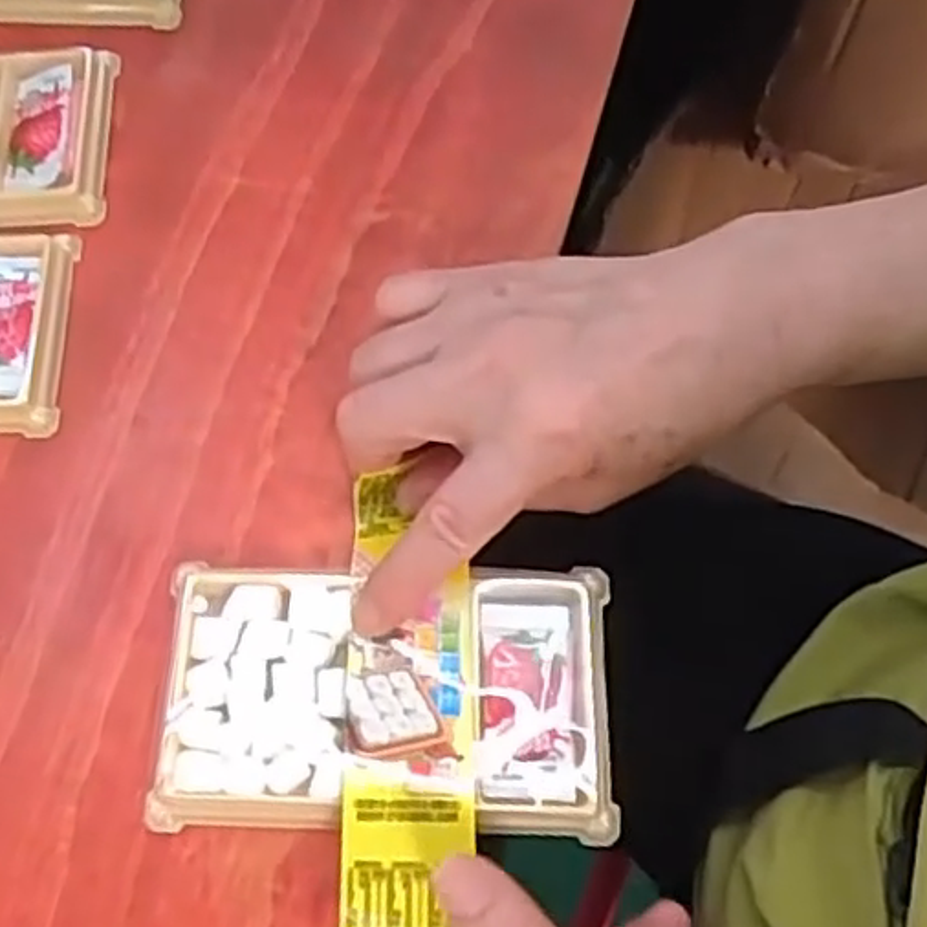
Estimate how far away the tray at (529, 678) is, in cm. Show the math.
Edge pixels: (164, 699), (608, 715)
Actual size ~ 13.6 cm
Size in pixels = sqrt((608 - 164)**2 + (715 - 699)**2) = 444 px
Focal length ~ 1050 px
Distance from the camera = focal length * actual size / size in pixels = 1050 * 13.6 / 444 = 32.2 cm
